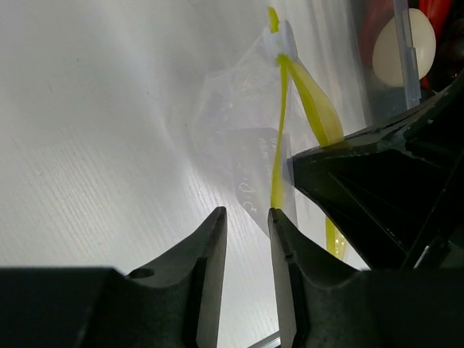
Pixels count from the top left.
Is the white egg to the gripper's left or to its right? right
